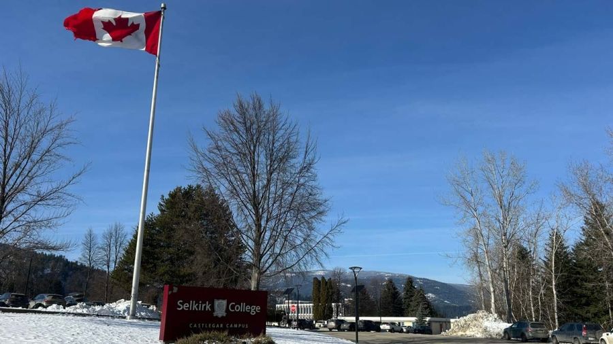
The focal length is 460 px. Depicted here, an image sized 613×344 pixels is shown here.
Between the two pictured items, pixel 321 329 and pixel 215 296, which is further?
pixel 321 329

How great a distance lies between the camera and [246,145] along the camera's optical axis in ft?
84.6

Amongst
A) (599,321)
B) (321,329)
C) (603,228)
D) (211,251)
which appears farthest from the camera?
(321,329)

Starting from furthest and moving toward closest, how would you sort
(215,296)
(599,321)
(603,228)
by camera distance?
1. (599,321)
2. (603,228)
3. (215,296)

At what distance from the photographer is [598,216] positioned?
36.6m

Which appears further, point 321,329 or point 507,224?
point 321,329

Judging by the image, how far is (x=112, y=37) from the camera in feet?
60.2

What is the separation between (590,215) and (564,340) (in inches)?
518

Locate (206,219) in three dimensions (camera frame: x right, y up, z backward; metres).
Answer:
(-5.77, -2.72, -26.61)

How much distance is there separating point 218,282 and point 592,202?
96.4 feet

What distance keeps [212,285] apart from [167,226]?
85.9ft

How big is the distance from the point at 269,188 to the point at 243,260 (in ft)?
14.0

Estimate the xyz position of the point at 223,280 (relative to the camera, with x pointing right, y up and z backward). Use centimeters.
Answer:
(-455, -598, -2550)

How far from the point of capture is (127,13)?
61.6 ft

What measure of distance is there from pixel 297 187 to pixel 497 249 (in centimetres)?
3465

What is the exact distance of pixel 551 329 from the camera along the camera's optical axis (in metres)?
51.5

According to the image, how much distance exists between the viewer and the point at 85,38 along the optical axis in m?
18.1

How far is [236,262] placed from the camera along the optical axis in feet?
84.4

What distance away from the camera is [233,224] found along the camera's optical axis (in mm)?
24625

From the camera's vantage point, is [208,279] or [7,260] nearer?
[7,260]

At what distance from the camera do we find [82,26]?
18.1m

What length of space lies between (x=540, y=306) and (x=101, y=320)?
4745cm

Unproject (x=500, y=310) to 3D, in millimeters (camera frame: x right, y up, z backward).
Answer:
(25344, -18129, -60625)
